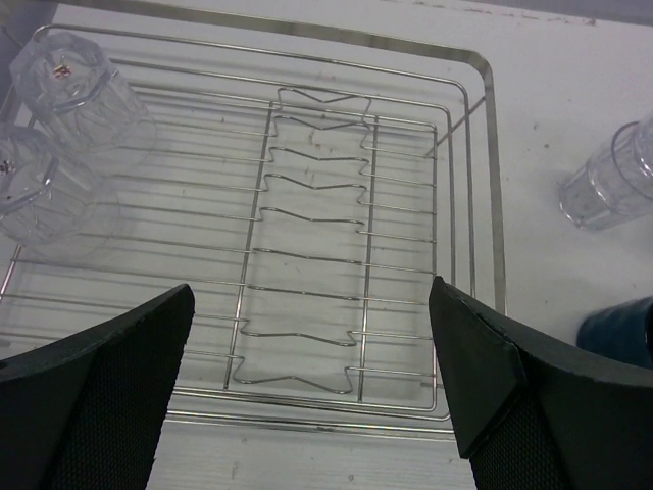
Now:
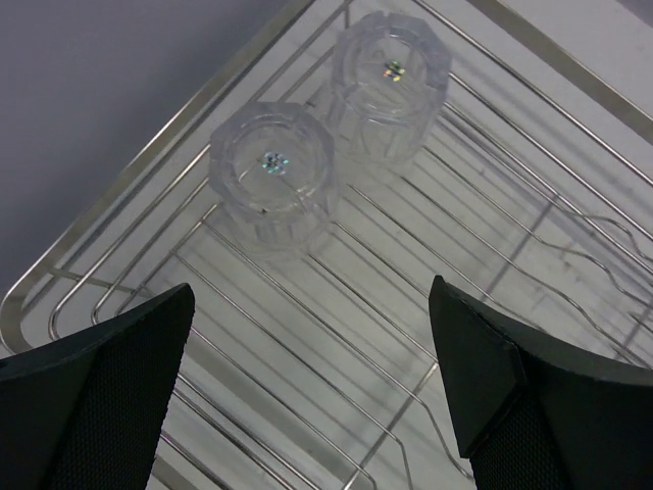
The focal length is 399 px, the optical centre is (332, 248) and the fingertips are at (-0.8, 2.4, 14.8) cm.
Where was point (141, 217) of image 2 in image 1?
out of view
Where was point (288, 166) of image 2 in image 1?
[18, 165]
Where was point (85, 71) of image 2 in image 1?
out of view
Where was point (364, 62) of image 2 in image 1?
[39, 76]
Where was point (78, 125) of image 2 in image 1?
out of view
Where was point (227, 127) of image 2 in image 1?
out of view
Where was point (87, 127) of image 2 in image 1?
out of view
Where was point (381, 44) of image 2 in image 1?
[44, 59]
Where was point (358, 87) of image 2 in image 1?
[44, 93]
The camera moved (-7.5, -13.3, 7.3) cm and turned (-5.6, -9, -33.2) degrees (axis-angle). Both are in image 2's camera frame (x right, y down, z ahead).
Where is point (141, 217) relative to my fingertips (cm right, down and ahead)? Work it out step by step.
In image 1: out of view, so can't triangulate
Depth by eye ≈ 27.9 cm
Right of the camera ≈ -13.5 cm
Down from the camera ≈ -2.1 cm
Offset = (right, down, depth) - fingertips = (-13.5, -2.1, 27.9) - (-0.8, 2.4, 14.8) = (-12.7, -4.5, 13.1) cm
If I closed now, would that point be between the fingertips? no
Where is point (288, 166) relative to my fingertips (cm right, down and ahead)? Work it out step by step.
In image 1: (18, 165)
Lens distortion: small
With the camera's turn undone = (18, 165) rotated by (5.6, 9, 33.2) degrees = (194, -1)
Parallax in y = -1 - 166 = -167 px
Pixels from centre = -1 - 248 = -249 px
Depth = (focal length · move down - pixels from centre · move ahead) / parallax = (399 · (-13.3) - (-249) · 7.3) / (-167) = (-5306.7 - (-1817.7)) / (-167) = -3489 / (-167) = 20.9 cm
Right of the camera = (x - centre x) · depth / focal length = (288 - 332) · 20.9 / 399 = -2.3 cm
Down from the camera = (y - centre y) · depth / focal length = (166 - 248) · 20.9 / 399 = -4.3 cm
Offset = (right, down, depth) - fingertips = (-2.3, -4.3, 20.9) - (-0.8, 2.4, 14.8) = (-1.5, -6.7, 6.1) cm
If I closed now, would that point be between the fingertips? no
